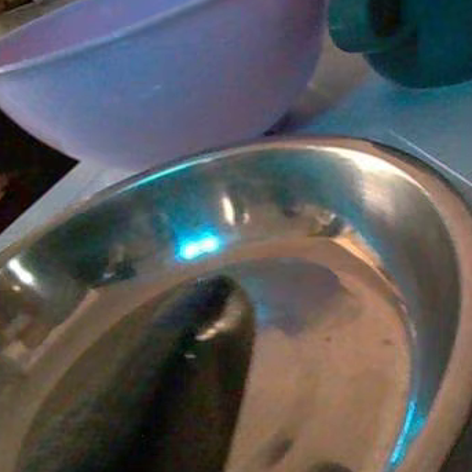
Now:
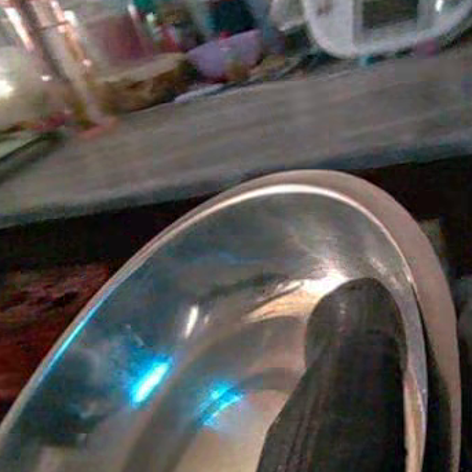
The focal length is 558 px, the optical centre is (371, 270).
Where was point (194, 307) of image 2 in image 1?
out of view
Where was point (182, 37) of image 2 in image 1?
out of view
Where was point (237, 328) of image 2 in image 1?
out of view
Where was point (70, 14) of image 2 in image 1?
out of view
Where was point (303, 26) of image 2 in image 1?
out of view
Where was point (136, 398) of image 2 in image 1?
out of view
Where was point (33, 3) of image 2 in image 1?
out of view
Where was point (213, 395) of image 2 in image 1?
out of view
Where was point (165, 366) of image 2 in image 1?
out of view
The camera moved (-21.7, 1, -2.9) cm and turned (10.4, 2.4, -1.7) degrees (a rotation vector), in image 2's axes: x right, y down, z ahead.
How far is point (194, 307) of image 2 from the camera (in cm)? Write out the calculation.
In image 1: out of view, so can't triangulate
Depth: about 17.2 cm
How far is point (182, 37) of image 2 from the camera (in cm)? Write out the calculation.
In image 1: out of view, so can't triangulate
Depth: about 110.1 cm
